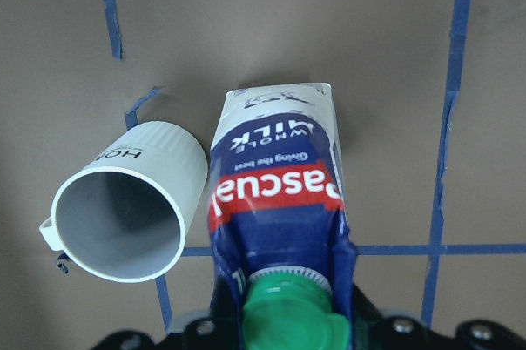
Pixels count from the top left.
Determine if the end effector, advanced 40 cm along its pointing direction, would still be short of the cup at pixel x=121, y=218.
Nope.
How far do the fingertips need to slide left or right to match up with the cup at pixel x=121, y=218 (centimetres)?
Left 11.4 cm.
